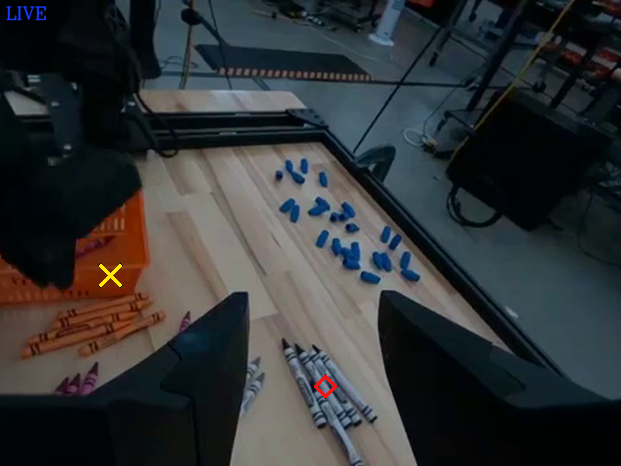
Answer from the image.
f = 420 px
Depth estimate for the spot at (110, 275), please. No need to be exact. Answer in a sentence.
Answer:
Relative to the camera, the spot at (110, 275) sits at a depth of 38 cm.
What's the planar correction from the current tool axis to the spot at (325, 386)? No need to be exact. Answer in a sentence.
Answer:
Before approaching the spot at (325, 386), the arm must first move 4 cm right and 21 cm down.
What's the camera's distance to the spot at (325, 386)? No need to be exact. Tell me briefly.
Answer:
The scene depth at the spot at (325, 386) is 39 cm.
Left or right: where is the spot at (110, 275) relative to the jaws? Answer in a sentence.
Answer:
To line up with the spot at (110, 275), the gripper must shift left.
